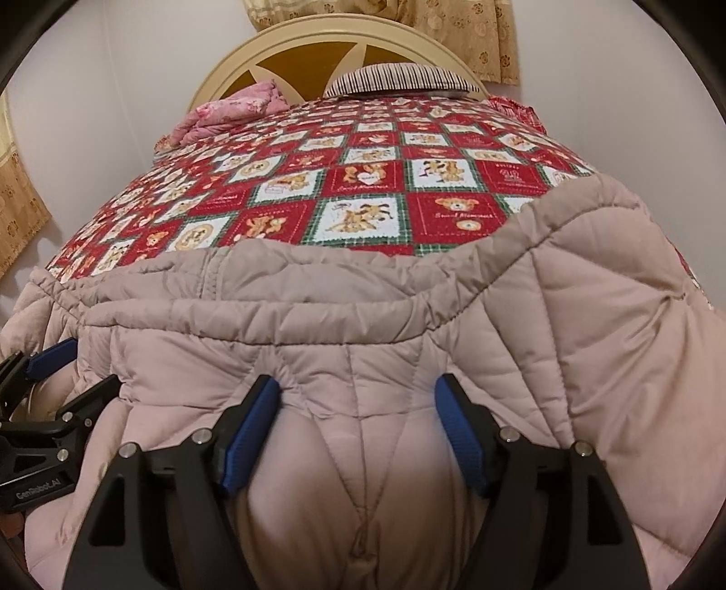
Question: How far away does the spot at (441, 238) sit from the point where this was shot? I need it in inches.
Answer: Estimated at 8.0 inches.

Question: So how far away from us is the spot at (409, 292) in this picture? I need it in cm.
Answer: It's roughly 13.0 centimeters from the lens.

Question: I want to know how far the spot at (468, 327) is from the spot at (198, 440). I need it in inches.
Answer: About 4.4 inches apart.

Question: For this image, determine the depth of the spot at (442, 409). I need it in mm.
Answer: That's 93 millimeters.

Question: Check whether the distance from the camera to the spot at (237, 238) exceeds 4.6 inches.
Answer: yes

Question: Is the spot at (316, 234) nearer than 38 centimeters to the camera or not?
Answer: yes

